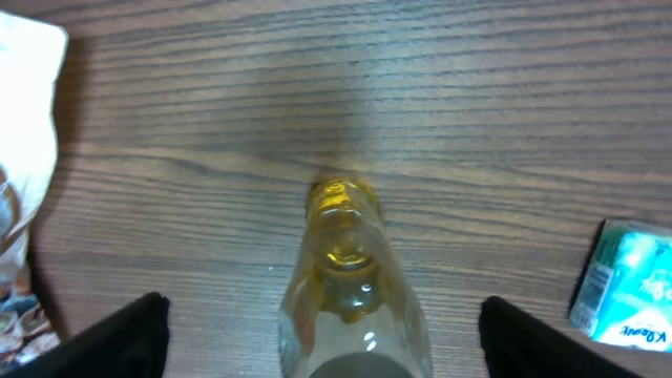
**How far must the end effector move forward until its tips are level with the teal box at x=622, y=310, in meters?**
About 0.085 meters, forward only.

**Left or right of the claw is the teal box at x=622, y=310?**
Going by the photo, right.

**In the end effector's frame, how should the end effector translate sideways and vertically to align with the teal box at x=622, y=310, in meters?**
The gripper should go 0.175 meters to the right and 0.082 meters down.

